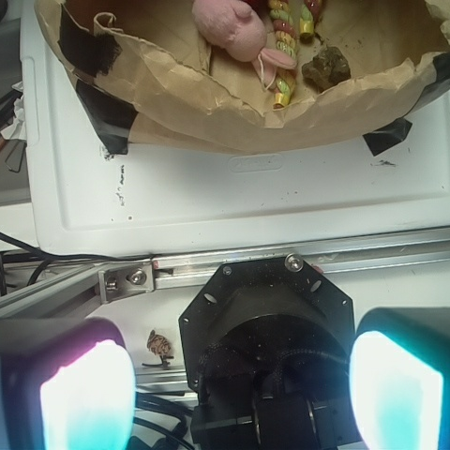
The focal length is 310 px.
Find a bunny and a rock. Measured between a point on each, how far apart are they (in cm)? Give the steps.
Bunny: pixel (236, 28), depth: about 24.3 cm
Rock: pixel (328, 68), depth: about 25.5 cm
Gap across the image: about 8.2 cm
Depth gap = 25.5 - 24.3 = 1.2 cm
Distance = sqrt(gap across the image^2 + depth gap^2) = sqrt(8.2^2 + 1.2^2) = 8.3 cm
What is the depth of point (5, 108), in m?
0.432
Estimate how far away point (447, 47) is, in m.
0.153
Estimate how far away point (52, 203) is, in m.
0.312
